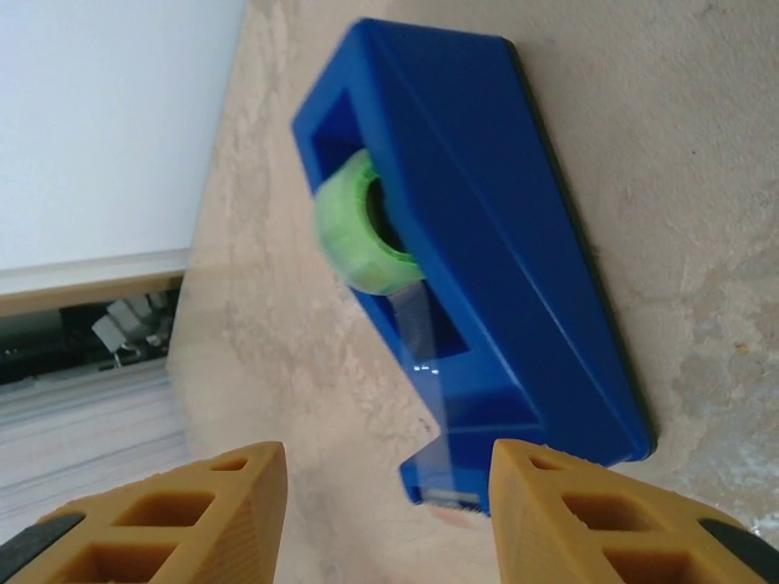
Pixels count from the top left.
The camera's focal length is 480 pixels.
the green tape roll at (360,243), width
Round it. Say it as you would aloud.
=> two centimetres
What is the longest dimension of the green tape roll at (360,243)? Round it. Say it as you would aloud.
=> four centimetres
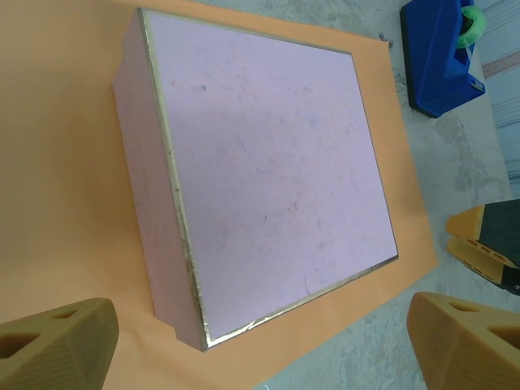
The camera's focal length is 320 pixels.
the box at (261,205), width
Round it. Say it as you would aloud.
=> sixteen centimetres
